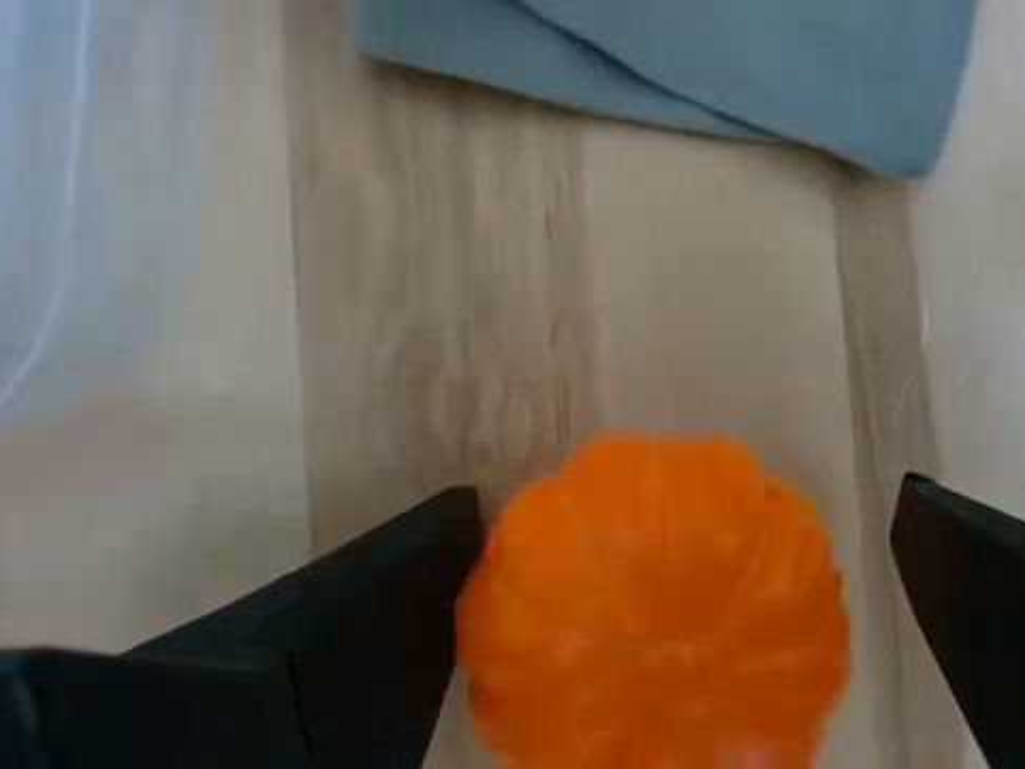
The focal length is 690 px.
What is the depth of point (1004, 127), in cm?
12.9
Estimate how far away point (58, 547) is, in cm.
10.2
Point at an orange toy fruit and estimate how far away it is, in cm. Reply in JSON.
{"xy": [656, 618], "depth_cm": 8.2}
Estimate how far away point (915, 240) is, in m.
0.125
